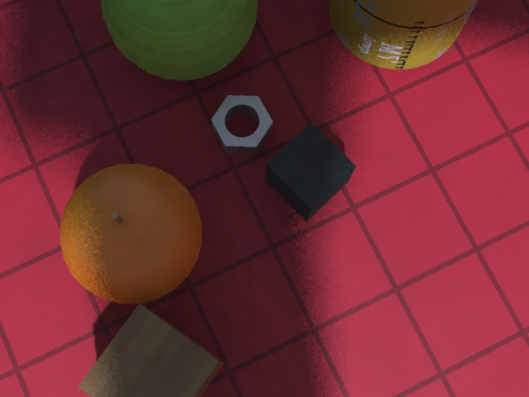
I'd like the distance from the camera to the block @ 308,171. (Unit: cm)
32.4 centimetres
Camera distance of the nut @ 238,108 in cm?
35.3 centimetres
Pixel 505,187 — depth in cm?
35.3 centimetres
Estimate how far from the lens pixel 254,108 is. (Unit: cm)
34.7 centimetres
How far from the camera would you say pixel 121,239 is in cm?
28.9 centimetres
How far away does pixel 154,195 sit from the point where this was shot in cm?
29.7 centimetres
